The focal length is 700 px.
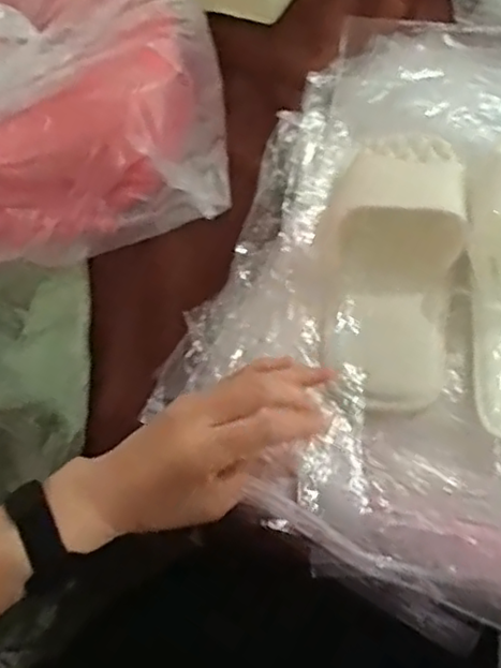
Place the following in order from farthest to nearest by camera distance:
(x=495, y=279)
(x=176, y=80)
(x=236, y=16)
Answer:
(x=236, y=16) → (x=176, y=80) → (x=495, y=279)

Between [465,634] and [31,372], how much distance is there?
0.371m

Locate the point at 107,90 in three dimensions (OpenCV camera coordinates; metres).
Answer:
(-0.115, -0.197, 0.557)

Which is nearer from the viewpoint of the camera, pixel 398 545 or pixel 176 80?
pixel 398 545

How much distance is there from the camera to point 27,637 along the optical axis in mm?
801

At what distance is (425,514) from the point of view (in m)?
0.460

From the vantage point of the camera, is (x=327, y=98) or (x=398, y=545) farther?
(x=327, y=98)

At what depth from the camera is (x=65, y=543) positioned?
17.22 inches

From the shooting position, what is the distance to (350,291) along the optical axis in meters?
0.521

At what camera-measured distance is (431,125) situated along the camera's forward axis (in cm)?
59.1

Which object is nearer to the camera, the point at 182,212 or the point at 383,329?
the point at 383,329

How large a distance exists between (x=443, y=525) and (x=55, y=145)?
15.80 inches

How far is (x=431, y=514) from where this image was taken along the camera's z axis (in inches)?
18.10

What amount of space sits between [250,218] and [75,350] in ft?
0.588

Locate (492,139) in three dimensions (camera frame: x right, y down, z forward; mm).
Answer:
(204, -164, 578)

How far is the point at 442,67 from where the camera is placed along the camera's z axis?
603 millimetres

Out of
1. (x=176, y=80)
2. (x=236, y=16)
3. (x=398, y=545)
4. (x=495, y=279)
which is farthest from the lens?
(x=236, y=16)

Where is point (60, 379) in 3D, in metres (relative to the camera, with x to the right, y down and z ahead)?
(-0.151, 0.035, 0.563)

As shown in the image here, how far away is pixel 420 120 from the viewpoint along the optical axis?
595mm

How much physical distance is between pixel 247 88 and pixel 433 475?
0.446m

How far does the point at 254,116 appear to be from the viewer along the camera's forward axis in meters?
0.701

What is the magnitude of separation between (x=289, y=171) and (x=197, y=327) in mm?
154

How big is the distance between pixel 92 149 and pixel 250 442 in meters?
0.277
